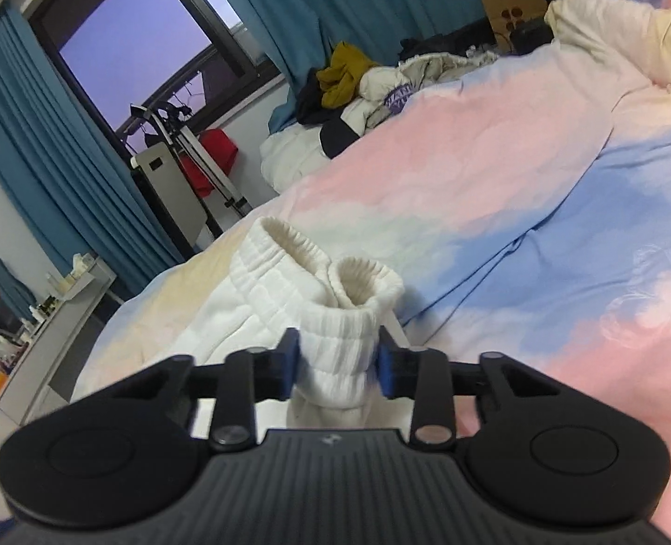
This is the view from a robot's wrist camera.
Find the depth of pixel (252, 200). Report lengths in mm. 1768mm
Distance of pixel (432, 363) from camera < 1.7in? no
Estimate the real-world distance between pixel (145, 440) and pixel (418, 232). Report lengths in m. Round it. 0.36m
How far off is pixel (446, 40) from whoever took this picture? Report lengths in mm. 1290mm
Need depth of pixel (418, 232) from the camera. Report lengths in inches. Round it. 15in
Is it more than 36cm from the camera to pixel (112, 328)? yes
